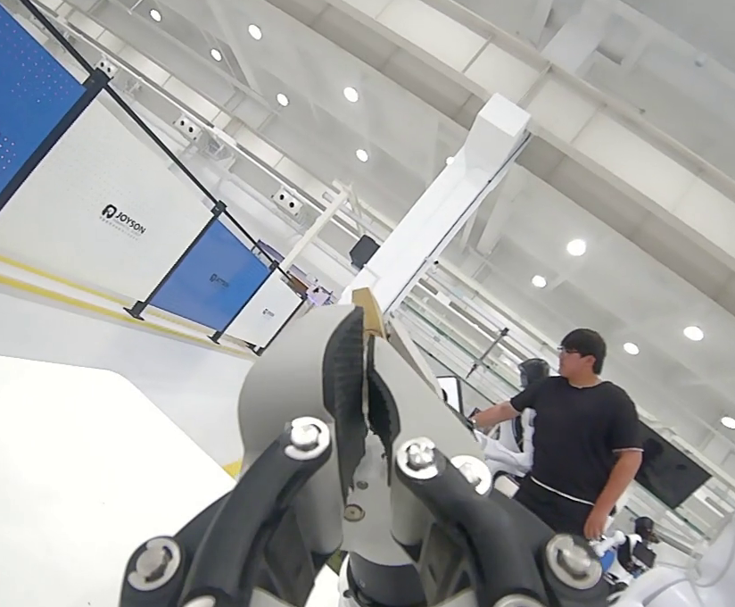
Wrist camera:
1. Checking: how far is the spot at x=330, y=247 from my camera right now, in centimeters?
652.1 centimeters
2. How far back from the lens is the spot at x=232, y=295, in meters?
4.555 meters
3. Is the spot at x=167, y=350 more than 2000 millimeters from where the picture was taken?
yes
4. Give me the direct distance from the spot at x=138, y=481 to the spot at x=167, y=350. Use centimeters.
301.8 centimeters
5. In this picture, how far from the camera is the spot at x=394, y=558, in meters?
0.198 meters
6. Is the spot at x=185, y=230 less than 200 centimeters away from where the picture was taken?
no
